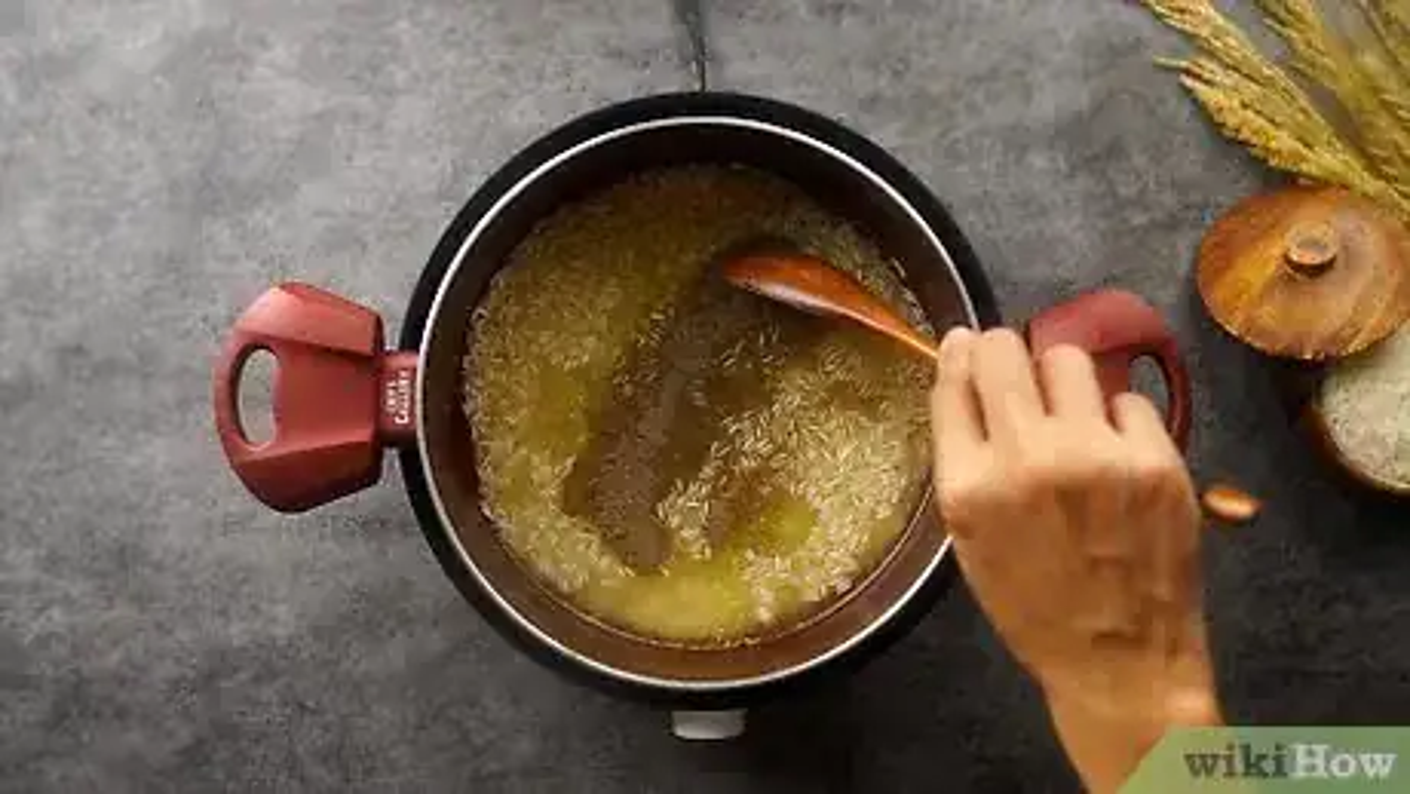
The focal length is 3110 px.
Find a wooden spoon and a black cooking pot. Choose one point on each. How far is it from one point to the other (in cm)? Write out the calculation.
Wooden spoon: pixel (881, 320), depth ~ 126.5 cm
Black cooking pot: pixel (436, 433), depth ~ 127.4 cm
Difference in the image plane ~ 18.7 cm
Depth difference = 127.4 - 126.5 = 0.9 cm
Total distance = sqrt(difference in the image plane**2 + depth difference**2) = sqrt(18.7**2 + 0.9**2) = 18.7 cm
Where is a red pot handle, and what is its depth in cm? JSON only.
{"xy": [314, 397], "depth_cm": 124.9}
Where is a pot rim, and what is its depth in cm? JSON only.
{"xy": [452, 274], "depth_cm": 127.0}
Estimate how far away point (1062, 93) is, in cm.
143.8
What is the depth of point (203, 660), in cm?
142.8
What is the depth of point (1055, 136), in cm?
143.7
